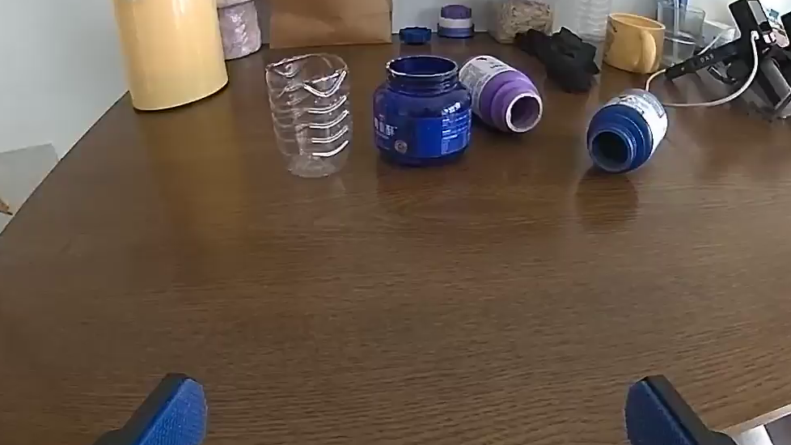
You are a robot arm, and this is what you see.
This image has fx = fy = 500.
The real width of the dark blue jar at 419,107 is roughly 3 inches.
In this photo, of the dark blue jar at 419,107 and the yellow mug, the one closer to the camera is the dark blue jar.
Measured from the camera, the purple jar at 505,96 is 18 inches away.
